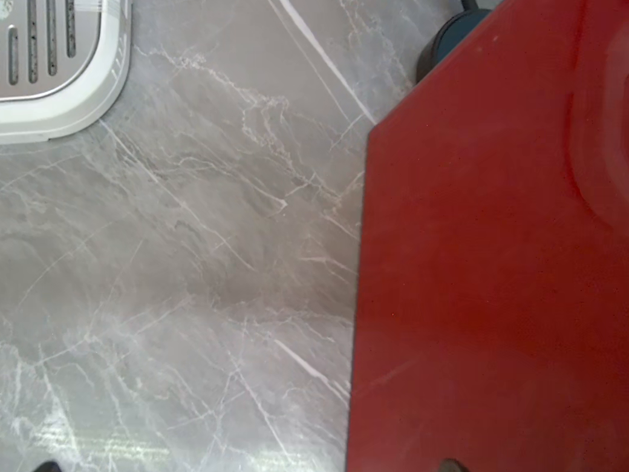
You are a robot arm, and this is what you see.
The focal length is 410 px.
Q: Is the distance from the camera to the point at (395, 42) smaller than the distance from the camera to the point at (167, 198)? Write 1 for yes and 0 for no.
A: 0
Q: What distance is the point at (60, 112) from the camera at? Use a full sentence.
A: The camera is separated from the point at (60, 112) by 7.0 inches.
Q: Say the depth of the point at (5, 255). Use a full sentence.
A: The point at (5, 255) sits 7.1 inches from the camera.
